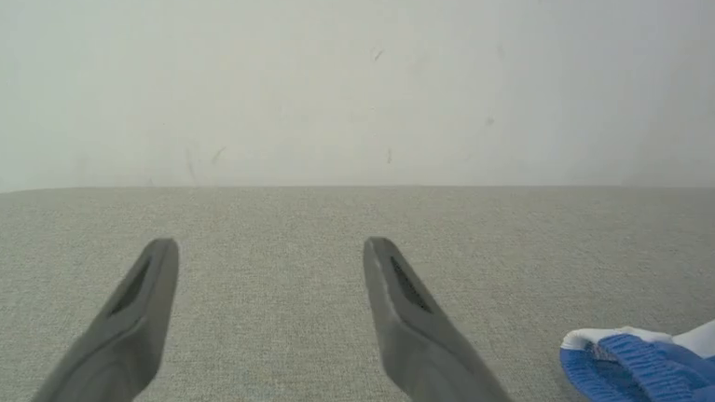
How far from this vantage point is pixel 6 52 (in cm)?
49.5

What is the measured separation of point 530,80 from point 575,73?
5.7cm

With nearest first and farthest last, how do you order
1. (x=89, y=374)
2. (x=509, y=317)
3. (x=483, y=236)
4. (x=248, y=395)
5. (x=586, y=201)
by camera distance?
(x=89, y=374) → (x=248, y=395) → (x=509, y=317) → (x=483, y=236) → (x=586, y=201)

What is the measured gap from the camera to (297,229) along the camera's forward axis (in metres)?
0.395

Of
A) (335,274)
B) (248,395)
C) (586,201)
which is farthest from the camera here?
(586,201)

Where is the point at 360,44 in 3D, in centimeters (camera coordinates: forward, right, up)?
(56.1, 0.1, 18.7)

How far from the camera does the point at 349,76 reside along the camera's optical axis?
57.7cm

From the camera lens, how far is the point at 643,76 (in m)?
0.634

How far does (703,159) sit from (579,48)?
0.886 ft

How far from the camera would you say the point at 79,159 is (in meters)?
0.569

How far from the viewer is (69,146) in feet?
1.835

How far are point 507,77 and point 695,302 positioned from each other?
35.2 centimetres

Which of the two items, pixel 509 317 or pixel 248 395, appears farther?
pixel 509 317

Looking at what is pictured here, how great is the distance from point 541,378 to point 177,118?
0.491m

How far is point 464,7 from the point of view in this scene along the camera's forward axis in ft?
1.839

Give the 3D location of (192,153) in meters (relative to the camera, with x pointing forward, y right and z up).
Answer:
(0.590, -0.220, 0.064)

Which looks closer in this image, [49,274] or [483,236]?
[49,274]

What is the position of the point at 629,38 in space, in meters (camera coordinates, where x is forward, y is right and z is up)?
(0.609, 0.329, 0.198)

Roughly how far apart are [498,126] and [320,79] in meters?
0.243

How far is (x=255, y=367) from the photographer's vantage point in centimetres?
25.1

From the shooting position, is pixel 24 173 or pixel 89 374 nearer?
pixel 89 374

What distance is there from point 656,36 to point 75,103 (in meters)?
0.726

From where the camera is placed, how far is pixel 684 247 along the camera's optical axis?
415 millimetres
